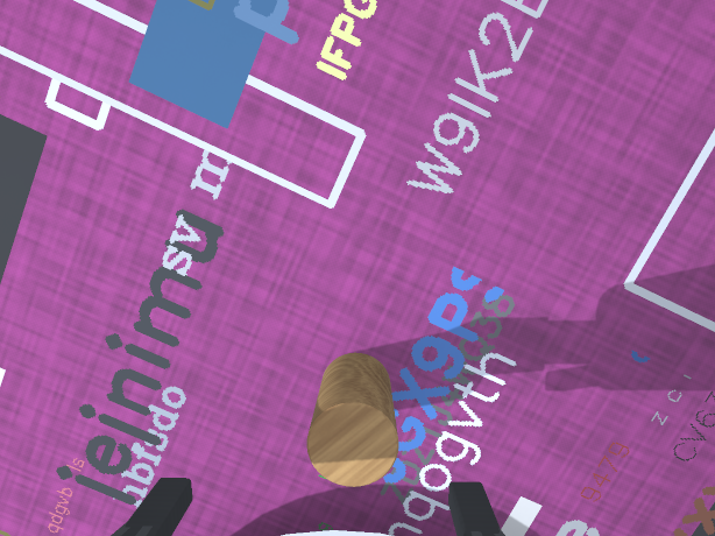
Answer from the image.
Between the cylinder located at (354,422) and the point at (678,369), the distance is 5 inches.
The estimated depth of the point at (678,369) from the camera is 6 inches.
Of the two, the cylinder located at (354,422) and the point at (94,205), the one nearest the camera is the cylinder located at (354,422).
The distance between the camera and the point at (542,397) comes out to 6 inches.
